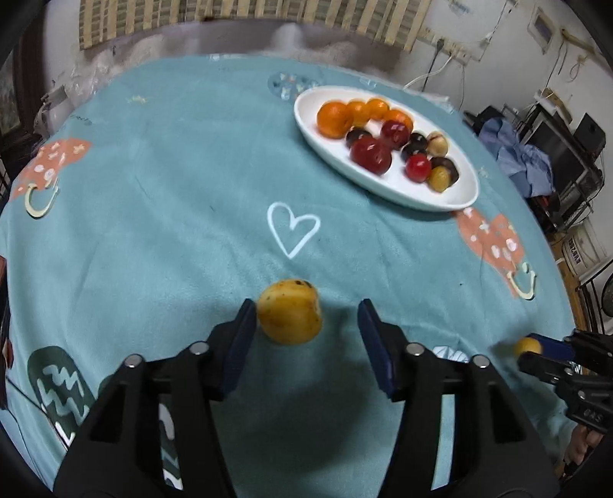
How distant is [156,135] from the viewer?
0.677 ft

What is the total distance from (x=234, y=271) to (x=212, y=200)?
65mm

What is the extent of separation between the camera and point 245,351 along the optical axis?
9.2 cm

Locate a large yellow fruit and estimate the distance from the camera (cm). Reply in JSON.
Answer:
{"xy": [289, 311], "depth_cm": 11.7}

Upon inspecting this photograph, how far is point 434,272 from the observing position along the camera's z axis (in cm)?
18.6

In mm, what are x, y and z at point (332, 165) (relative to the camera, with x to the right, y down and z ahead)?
(24, -73, 210)

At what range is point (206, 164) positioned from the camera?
0.649 feet

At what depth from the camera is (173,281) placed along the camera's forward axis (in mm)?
137

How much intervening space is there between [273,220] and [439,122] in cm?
45.9

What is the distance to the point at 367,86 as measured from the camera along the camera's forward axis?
0.431 meters

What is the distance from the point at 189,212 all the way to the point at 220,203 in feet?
0.086

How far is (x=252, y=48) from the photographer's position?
28.26 inches

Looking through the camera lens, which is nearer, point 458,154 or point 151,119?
point 151,119

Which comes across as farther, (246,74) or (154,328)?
(246,74)

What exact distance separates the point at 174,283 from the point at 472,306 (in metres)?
0.248

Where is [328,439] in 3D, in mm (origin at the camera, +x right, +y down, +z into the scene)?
(13, 116, 104)

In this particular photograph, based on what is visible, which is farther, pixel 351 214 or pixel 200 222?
pixel 351 214

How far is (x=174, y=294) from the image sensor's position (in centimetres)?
13.3
